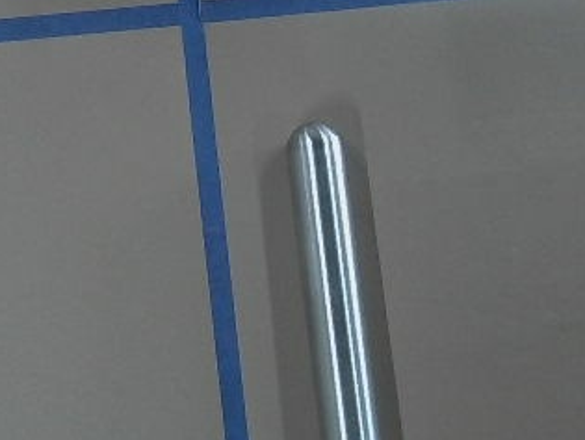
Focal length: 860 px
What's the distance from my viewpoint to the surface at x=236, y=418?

370 millimeters.

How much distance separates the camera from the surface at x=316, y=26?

375 millimeters.

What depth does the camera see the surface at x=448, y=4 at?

383 millimeters.

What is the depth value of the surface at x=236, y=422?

371 millimeters.

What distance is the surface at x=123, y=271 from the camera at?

365 millimeters.

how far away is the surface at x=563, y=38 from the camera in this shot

389 millimeters.

